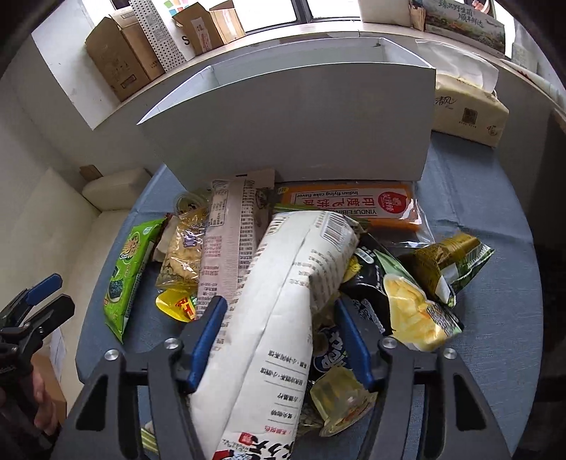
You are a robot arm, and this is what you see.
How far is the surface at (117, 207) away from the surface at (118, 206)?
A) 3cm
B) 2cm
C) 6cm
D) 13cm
A
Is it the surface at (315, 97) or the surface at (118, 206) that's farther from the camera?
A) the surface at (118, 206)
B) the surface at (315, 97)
A
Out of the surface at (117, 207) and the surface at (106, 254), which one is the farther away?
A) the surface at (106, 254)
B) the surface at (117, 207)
B
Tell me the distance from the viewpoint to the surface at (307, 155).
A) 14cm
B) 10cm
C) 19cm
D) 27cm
C
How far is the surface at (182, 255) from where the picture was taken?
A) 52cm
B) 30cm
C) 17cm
C
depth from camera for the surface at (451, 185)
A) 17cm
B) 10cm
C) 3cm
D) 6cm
A
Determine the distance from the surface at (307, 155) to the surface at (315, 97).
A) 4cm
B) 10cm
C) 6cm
C
